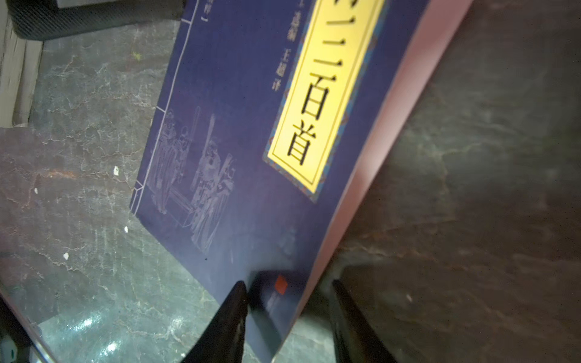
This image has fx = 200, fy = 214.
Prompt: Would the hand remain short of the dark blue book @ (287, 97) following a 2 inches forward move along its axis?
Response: no

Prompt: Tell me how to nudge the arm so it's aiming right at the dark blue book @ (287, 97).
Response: left: 0.0 inches / up: 3.1 inches

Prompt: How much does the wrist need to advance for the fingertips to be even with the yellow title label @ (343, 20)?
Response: about 1.0 inches

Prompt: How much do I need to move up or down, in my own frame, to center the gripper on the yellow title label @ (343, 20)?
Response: up: 4.0 inches

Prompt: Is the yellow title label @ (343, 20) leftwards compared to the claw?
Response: no

